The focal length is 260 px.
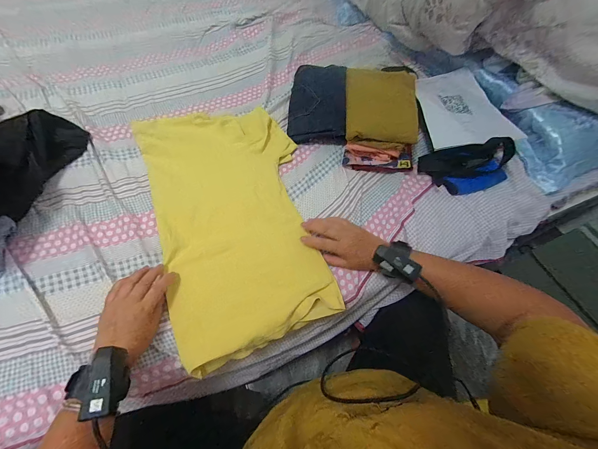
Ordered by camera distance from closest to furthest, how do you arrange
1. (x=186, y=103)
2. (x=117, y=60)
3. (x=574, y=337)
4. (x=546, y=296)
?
(x=574, y=337) → (x=546, y=296) → (x=186, y=103) → (x=117, y=60)

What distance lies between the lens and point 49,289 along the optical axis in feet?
1.352

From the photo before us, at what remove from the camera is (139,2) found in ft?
3.004

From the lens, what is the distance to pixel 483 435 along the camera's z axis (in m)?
0.221

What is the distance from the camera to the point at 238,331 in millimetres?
407

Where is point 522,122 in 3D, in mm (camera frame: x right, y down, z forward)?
(496, -226, 569)

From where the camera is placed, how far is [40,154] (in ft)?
1.625

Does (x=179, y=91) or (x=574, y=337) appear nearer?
(x=574, y=337)

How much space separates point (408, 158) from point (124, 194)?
0.605 meters

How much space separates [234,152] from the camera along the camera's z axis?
57.6 centimetres

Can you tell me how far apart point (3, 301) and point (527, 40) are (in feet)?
3.439

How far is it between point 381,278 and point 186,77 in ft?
2.431

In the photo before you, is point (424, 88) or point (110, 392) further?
point (424, 88)

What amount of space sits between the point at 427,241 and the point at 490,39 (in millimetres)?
479

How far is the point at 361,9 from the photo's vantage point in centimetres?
82.6

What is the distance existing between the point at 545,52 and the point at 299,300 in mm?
664

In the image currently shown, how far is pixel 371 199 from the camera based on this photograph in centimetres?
54.3

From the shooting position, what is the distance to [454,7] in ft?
1.738

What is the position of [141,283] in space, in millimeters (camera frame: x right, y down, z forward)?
(-239, 89, 387)

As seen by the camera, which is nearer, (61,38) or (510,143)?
(510,143)

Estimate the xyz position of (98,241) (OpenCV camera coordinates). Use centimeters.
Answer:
(-36.0, 3.0, 46.0)

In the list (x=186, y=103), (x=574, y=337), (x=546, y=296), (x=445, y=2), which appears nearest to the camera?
(x=574, y=337)

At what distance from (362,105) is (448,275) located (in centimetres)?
43.0
